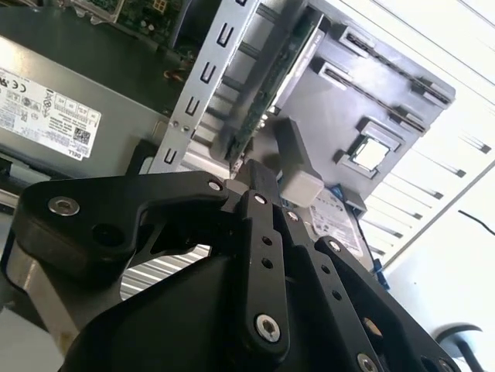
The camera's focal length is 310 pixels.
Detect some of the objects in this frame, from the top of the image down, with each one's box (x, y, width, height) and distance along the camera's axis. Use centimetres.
- green circuit board: [118, 0, 64, 46], 29.7 cm
- open metal computer case: [0, 0, 456, 271], 33.8 cm
- green circuit board: [227, 12, 92, 157], 26.8 cm

